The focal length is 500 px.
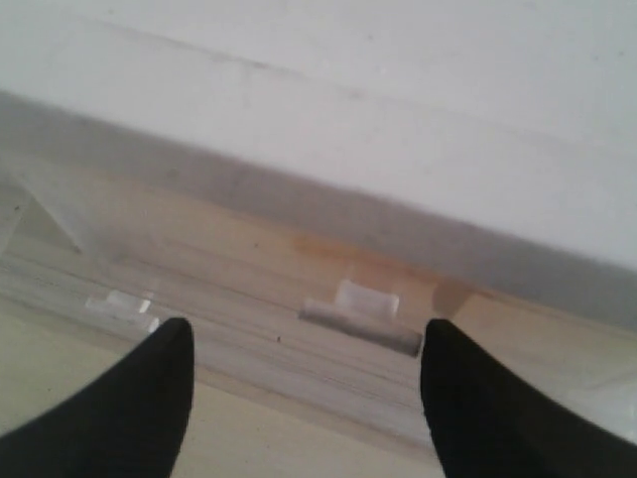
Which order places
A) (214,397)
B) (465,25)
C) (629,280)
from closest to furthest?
(629,280)
(465,25)
(214,397)

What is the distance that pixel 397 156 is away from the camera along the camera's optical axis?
0.07 m

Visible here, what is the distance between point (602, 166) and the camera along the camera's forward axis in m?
0.07

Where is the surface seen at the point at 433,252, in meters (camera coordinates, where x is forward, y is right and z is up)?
(0.076, 0.018, -0.002)

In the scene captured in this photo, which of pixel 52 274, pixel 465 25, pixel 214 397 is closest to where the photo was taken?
pixel 465 25

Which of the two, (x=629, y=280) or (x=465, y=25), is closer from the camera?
(x=629, y=280)

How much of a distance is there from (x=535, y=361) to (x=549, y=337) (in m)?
0.02

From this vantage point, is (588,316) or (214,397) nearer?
(588,316)

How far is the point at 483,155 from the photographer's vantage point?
0.239 ft

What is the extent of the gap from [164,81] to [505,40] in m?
0.06

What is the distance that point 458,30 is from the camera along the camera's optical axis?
0.09 meters

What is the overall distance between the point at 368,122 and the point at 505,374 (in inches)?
2.09

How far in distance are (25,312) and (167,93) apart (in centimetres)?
28.2

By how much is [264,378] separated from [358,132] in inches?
7.94

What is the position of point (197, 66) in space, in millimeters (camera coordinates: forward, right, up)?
(80, -20, 28)

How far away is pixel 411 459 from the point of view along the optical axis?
0.28 m

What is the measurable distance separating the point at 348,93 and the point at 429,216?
0.03 meters

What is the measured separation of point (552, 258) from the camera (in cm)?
6.9

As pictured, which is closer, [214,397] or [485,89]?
[485,89]

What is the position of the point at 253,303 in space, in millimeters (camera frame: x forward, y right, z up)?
(155, -20, -20)

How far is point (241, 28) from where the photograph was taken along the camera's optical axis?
0.09 meters

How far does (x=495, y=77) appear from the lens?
83mm

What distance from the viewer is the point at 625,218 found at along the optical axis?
6.9 cm
